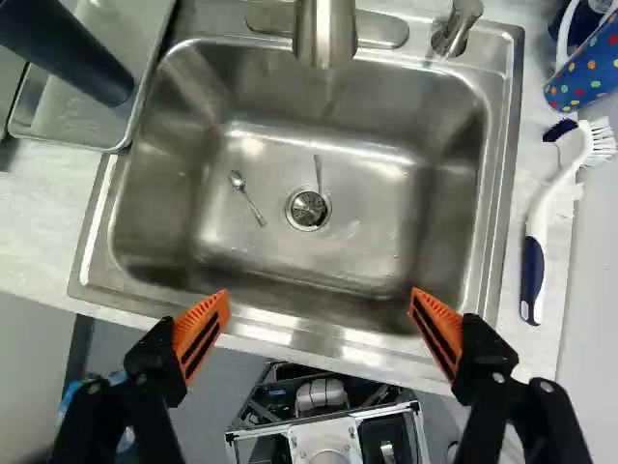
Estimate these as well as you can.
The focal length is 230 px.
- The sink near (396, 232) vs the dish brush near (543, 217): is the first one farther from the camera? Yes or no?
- yes
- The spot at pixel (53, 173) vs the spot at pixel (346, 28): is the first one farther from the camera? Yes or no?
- yes
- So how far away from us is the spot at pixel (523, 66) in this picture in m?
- 0.344m
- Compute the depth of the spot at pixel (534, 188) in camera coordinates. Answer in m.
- 0.327m
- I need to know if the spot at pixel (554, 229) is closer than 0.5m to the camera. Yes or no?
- yes
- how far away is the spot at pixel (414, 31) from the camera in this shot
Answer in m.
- 0.356m
